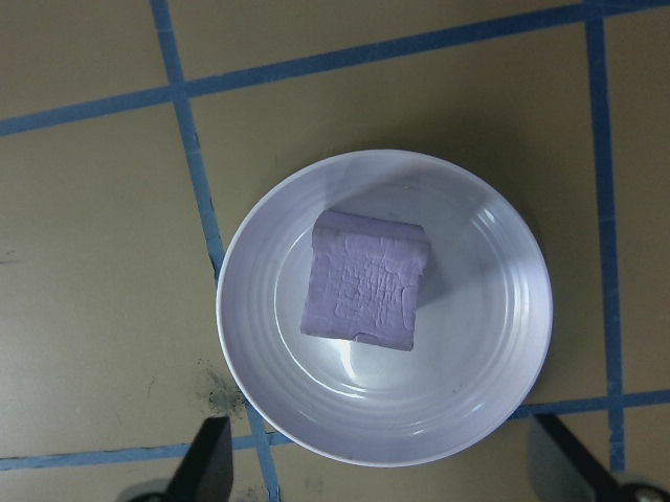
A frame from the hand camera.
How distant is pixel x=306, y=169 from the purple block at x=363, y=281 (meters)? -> Approximately 0.073 m.
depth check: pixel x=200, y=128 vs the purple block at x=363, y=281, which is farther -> Pixel x=200, y=128.
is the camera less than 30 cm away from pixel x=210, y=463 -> Yep.
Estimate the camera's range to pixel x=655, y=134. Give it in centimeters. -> Approximately 27.7 cm.
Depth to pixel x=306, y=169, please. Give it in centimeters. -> Approximately 27.1 cm.
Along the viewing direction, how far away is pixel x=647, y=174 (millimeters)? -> Approximately 283 mm.
